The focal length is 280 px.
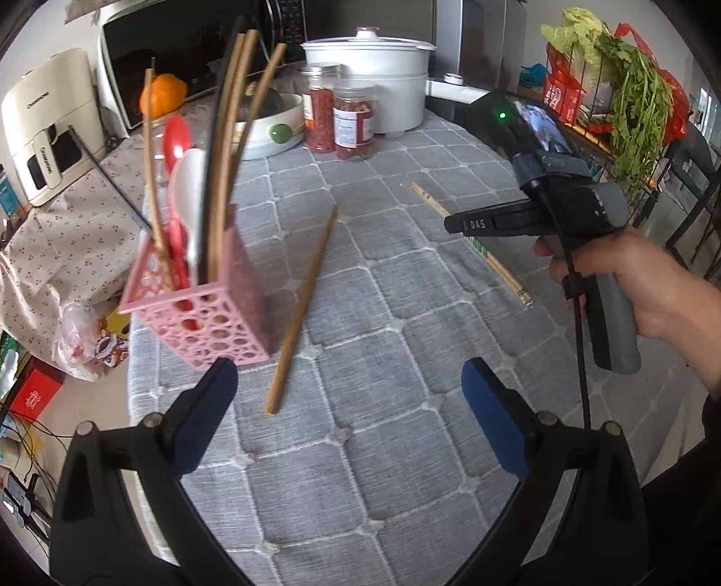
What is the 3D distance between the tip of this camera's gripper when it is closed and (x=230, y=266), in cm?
8.0

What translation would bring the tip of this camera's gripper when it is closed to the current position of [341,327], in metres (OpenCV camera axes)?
(-0.005, 0.001, 0.092)

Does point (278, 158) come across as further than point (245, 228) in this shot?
Yes

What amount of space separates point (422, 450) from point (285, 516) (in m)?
0.103

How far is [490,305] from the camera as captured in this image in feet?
0.743

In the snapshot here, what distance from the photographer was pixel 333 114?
348mm

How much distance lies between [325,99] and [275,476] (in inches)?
17.01

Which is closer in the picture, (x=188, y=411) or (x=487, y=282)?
(x=188, y=411)

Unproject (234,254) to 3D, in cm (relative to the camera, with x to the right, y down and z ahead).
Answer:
(-7.0, -1.8, 15.9)

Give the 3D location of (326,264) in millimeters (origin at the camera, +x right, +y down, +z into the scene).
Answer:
(-21, -18, 264)

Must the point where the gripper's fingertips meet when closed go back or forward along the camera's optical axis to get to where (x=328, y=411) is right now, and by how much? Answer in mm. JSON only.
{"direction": "forward", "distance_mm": 50}

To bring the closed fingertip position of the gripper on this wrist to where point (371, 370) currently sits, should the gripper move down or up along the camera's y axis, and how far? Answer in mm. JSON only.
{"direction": "down", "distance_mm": 29}

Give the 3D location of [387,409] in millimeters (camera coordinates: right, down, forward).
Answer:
(27, 88, 179)

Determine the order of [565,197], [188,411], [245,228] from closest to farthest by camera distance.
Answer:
[188,411] → [565,197] → [245,228]

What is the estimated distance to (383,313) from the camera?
229mm

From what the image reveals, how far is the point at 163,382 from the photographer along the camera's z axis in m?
0.190

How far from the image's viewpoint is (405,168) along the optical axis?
36.9 cm

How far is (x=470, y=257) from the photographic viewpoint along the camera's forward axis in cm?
26.4

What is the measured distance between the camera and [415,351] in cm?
20.6

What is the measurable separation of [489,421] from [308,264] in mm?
216

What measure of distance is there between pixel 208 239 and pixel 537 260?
0.313 metres

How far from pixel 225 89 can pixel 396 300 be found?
0.203 metres

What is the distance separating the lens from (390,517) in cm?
12.9

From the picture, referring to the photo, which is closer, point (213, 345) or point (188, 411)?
point (188, 411)

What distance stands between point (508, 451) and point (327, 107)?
0.421m

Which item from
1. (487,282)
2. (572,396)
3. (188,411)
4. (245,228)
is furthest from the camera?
(245,228)

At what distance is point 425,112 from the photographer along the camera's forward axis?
0.520 m
